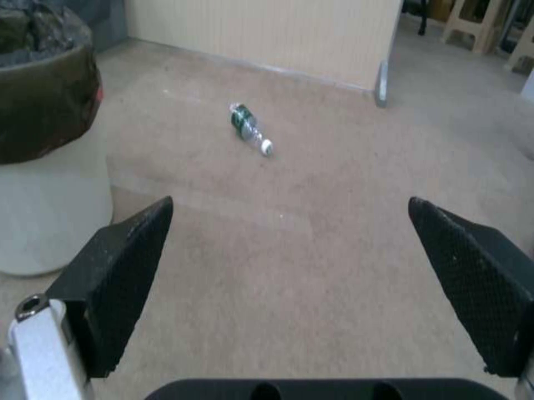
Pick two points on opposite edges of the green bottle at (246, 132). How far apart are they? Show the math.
Actual size ~ 5.8 cm
Edge pixels: (240, 137), (257, 125)
Size in pixels = sqrt((257 - 240)**2 + (137 - 125)**2) = 21 px
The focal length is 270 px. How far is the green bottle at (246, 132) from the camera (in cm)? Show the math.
Depth = focal length * actual size / size in pixels = 270 * 5.8 / 21 = 74.6 cm
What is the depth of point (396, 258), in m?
0.555
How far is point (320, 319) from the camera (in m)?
0.439
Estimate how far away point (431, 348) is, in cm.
42.8
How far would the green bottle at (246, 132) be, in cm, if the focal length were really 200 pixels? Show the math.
Depth = focal length * actual size / size in pixels = 200 * 5.8 / 21 = 55.2 cm
